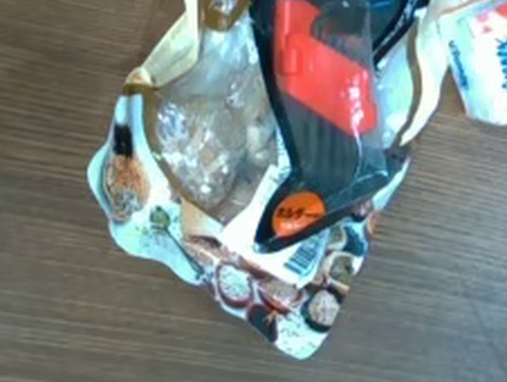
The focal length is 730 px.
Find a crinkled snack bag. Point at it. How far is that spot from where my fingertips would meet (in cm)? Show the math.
Where the fingertips would meet: at (200, 343), depth ≈ 9.5 cm
Crinkled snack bag: at (209, 158), depth ≈ 28.9 cm
Forward = object depth − fingertip depth = 28.9 − 9.5 = 19.4 cm
Right of the fingertips ≈ 0.2 cm
Down from the fingertips ≈ -0.5 cm
Distance = √(forward² + right² + down²) = √(19.4² + 0.2² + (-0.5)²) = 19.4 cm
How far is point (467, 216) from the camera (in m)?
0.352
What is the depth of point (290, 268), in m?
0.310
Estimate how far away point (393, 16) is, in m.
0.291
